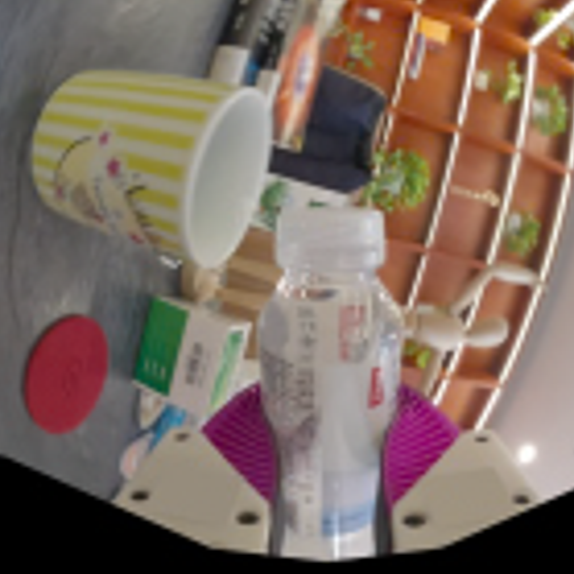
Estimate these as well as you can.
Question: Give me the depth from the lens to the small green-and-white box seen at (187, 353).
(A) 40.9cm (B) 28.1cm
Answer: (B) 28.1cm

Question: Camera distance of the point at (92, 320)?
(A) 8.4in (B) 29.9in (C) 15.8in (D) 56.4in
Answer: (A) 8.4in

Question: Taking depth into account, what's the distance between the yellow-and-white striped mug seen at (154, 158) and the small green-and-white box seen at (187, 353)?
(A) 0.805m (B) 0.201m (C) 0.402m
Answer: (B) 0.201m

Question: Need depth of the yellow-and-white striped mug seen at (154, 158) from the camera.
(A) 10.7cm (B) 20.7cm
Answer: (A) 10.7cm

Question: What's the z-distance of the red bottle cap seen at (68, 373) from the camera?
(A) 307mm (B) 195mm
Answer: (B) 195mm

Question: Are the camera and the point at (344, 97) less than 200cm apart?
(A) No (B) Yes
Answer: (B) Yes

